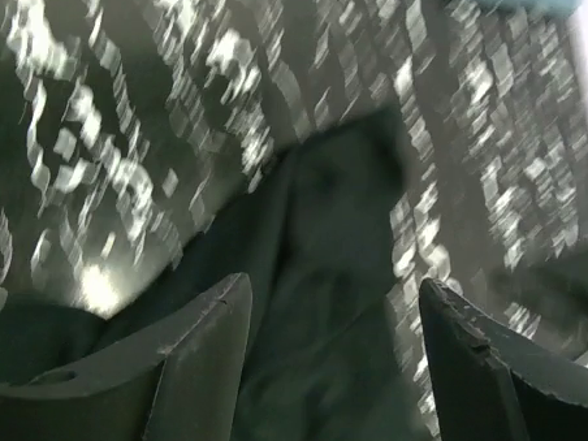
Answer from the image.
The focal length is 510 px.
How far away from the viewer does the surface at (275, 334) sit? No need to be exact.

Around 0.35 m

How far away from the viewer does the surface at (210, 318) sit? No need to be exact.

Around 0.11 m

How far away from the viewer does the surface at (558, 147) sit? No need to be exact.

Around 0.65 m

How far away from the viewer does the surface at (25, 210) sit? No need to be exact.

Around 0.31 m

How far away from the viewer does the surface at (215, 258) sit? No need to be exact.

Around 0.36 m

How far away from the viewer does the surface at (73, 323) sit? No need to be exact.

Around 0.32 m

